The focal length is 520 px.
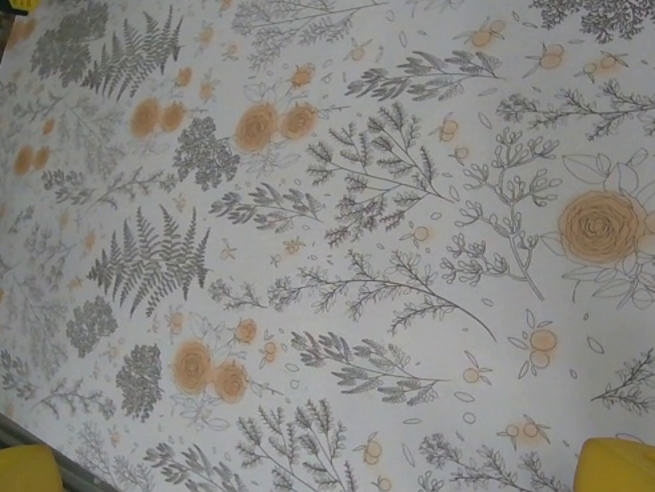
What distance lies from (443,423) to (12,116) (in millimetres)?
647

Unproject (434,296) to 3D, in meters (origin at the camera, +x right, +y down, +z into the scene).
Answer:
(0.063, 0.030, 0.309)

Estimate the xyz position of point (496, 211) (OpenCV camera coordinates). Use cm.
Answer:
(9.7, -2.0, 30.2)

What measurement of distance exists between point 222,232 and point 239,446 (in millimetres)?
162

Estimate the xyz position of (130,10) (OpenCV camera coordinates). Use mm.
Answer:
(-213, -254, 562)

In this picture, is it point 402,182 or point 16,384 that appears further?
point 16,384

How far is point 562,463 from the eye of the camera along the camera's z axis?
0.832 feet

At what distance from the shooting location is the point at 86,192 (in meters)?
0.525

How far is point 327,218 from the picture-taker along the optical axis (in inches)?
14.27

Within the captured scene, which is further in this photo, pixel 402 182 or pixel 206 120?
pixel 206 120

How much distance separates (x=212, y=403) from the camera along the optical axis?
37.5 cm

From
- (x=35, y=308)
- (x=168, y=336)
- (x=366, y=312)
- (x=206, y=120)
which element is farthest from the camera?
(x=35, y=308)

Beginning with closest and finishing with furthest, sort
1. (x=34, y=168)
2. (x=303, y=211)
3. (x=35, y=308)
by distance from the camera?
(x=303, y=211) → (x=35, y=308) → (x=34, y=168)

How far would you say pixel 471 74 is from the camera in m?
0.332

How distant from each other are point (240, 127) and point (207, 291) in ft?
0.448

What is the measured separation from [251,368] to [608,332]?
22.5 cm

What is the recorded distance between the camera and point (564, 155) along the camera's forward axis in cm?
29.0

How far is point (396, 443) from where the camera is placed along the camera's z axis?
29.9 centimetres

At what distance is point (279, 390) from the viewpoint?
34.9 cm

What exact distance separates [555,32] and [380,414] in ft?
0.807

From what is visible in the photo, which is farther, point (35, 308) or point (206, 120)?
point (35, 308)

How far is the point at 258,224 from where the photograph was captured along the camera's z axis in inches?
15.50

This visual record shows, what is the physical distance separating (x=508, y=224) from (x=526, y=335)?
0.206 ft
